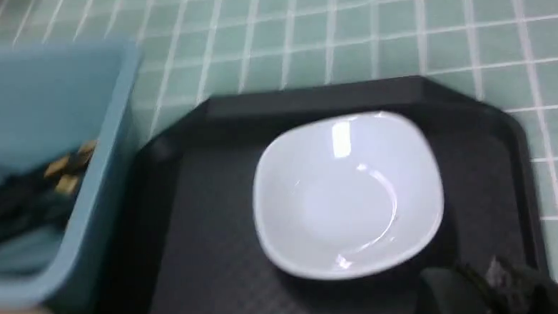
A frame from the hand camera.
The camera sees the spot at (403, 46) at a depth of 57.2 cm.
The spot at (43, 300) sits 40.0 cm from the camera.
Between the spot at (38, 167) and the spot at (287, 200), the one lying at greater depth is the spot at (38, 167).
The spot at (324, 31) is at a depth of 60.9 cm.
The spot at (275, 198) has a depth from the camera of 48.2 cm.
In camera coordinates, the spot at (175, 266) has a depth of 49.1 cm.
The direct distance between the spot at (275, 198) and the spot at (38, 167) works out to 23.5 cm.
